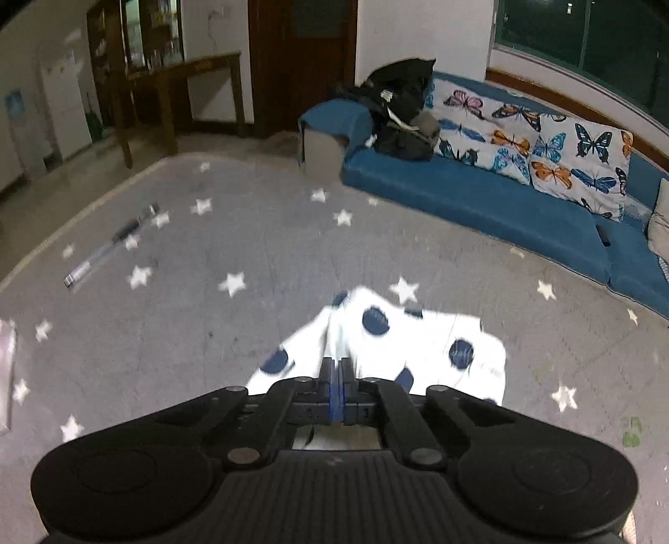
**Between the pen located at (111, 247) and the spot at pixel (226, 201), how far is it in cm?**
approx. 15.0 centimetres

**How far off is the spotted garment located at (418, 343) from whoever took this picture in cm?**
approx. 18.4 centimetres

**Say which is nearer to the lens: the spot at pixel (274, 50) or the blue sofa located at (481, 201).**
the blue sofa located at (481, 201)

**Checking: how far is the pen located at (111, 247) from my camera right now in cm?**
approx. 28.6 centimetres

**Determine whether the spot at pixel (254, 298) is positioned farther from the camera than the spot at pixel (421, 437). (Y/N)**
Y

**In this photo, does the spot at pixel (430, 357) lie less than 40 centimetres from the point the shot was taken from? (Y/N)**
Y

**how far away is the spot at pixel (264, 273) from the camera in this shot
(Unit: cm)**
approx. 25.9 centimetres

